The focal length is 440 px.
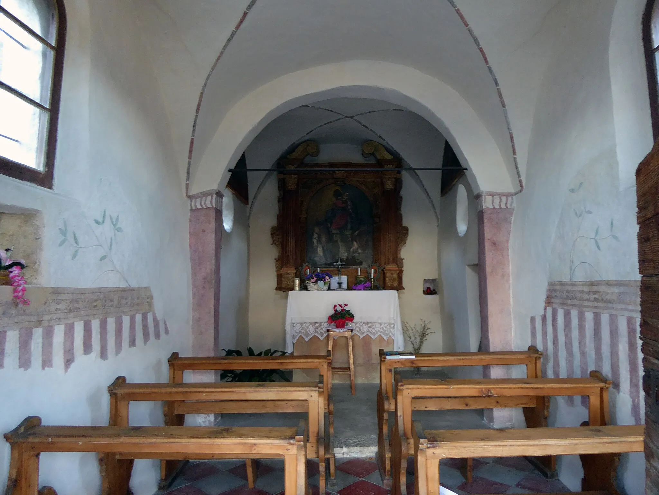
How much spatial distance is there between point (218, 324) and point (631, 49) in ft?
14.2

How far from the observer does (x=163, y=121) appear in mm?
4172

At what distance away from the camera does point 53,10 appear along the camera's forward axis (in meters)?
2.67

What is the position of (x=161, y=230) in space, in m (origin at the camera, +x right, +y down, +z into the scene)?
(-1.52, -0.16, 3.97)

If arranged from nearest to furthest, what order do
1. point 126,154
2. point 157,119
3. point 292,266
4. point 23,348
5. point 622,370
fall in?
point 23,348 < point 622,370 < point 126,154 < point 157,119 < point 292,266

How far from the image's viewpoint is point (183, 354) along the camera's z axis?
4.34 metres

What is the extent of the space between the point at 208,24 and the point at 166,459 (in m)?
3.50

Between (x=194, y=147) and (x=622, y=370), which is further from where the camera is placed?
(x=194, y=147)

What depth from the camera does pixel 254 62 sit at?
14.9ft

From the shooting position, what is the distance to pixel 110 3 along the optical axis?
318 cm

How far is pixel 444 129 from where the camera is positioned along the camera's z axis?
5.00 metres

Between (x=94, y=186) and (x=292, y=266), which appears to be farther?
(x=292, y=266)

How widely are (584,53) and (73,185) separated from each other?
371cm

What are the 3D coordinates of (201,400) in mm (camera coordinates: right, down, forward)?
(-955, 1137, 3270)

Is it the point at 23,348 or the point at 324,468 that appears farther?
the point at 324,468

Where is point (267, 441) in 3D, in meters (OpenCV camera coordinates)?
(-0.27, 0.86, 1.94)

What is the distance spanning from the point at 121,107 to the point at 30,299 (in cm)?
170

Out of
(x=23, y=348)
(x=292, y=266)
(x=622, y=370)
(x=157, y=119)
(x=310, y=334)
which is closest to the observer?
(x=23, y=348)

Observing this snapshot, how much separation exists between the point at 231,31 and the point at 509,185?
10.4 feet

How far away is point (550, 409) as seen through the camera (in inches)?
149

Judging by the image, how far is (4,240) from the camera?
7.64 ft

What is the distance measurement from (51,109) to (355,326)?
487cm

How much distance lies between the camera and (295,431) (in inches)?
79.1
